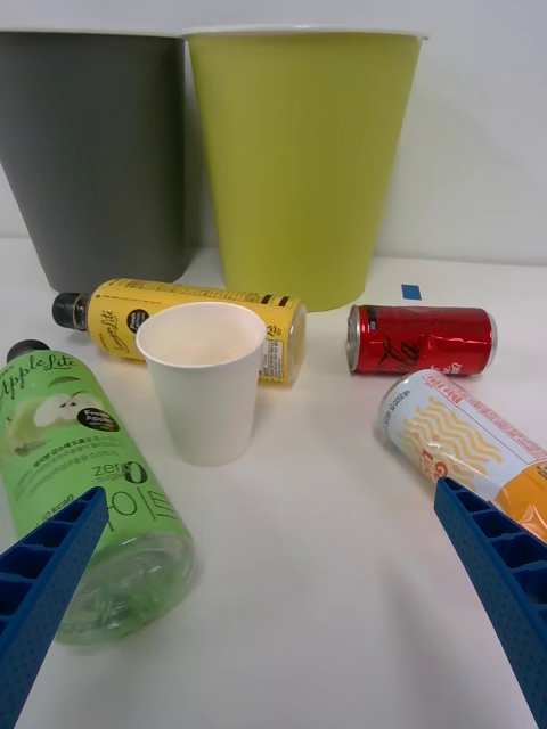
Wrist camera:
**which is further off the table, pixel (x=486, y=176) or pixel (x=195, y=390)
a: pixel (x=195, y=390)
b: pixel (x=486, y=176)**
b

